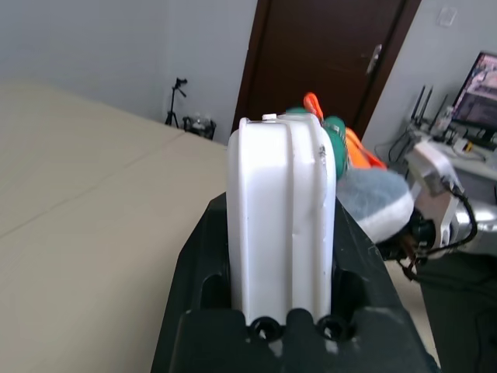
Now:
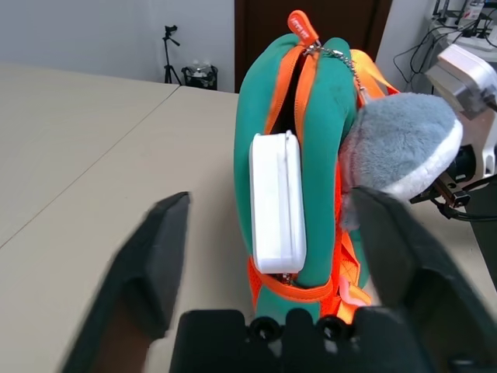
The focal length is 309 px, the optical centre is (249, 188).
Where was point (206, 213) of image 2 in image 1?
hidden
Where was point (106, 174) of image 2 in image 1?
[107, 194]
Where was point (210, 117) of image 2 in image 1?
[209, 164]
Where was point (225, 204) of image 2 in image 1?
hidden
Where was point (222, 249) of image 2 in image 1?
hidden
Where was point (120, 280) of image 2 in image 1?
on the gripper
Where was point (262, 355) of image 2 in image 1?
on the gripper
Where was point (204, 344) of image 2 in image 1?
on the gripper
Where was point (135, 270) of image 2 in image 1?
on the gripper
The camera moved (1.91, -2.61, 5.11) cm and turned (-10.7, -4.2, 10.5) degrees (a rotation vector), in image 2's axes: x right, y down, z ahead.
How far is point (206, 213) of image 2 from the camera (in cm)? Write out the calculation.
In image 1: hidden, so can't triangulate
Depth ≈ 43.0 cm
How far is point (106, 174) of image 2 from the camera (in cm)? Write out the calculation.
In image 1: (107, 194)
Lens distortion: small
With the camera's turn undone = (107, 194) rotated by (10.7, 4.2, -10.5) degrees = (131, 160)
Disparity in x = 131 - 106 = 25 px
Pixels from centre = 131 - 249 = -118 px
Depth = (focal length * move right - pixels from centre * move ahead) / disparity = (309 * 1.91 - (-118) * 5.11) / 25 = (590.19 - (-602.98)) / 25 = 1193.17 / 25 = 47.7 cm
